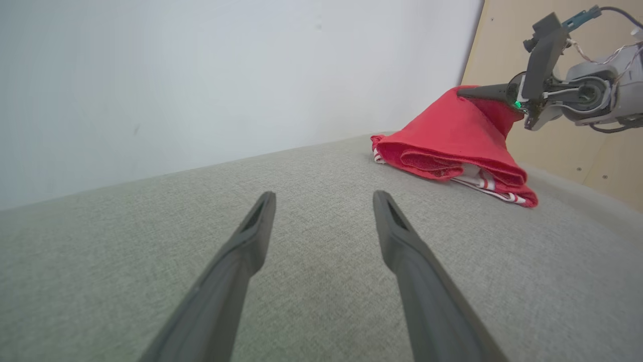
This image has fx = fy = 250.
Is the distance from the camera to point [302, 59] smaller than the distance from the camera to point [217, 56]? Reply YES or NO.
NO

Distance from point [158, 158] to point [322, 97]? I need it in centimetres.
Roughly 36.4 cm

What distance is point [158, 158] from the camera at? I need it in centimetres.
Roughly 40.5 cm

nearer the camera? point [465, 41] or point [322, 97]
Point [322, 97]

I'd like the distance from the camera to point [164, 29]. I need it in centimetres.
Roughly 35.1 cm

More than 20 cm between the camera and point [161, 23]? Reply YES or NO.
YES

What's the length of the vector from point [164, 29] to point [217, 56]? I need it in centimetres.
Roughly 8.3 cm

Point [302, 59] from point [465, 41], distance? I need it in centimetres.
Roughly 80.6 cm

